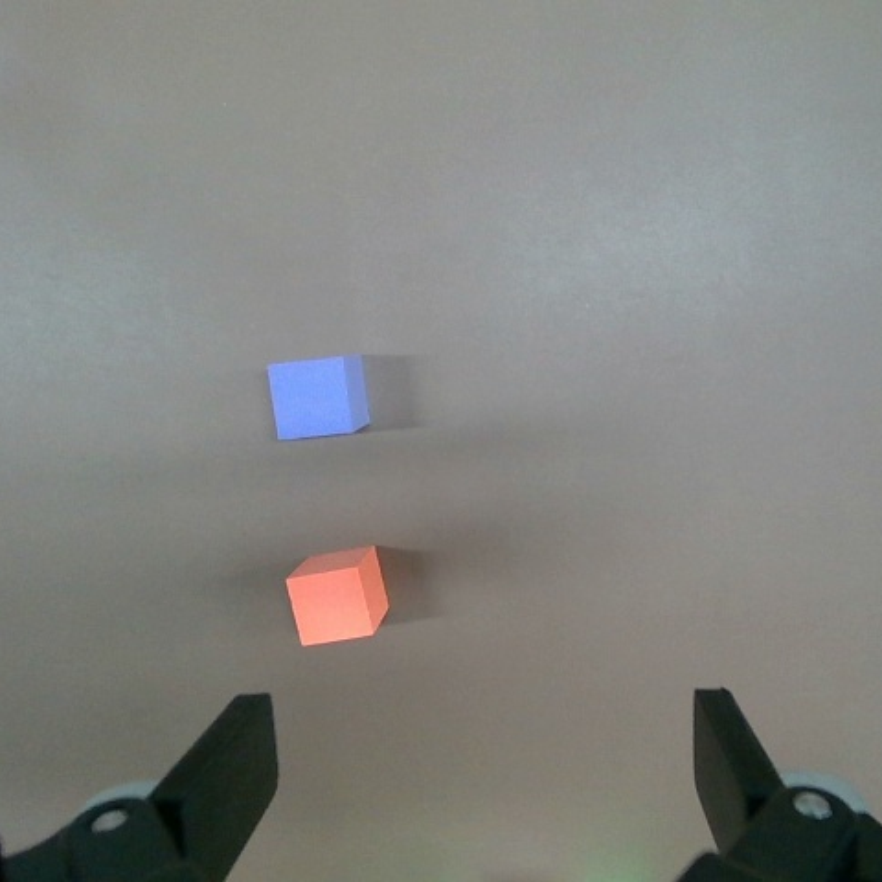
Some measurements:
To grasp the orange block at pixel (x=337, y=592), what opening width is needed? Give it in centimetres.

8.2 centimetres

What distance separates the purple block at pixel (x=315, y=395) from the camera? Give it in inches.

21.7 inches

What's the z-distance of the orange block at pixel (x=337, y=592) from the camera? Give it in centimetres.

58.0 centimetres

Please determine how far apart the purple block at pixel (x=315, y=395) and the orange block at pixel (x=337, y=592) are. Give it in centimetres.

16.2 centimetres

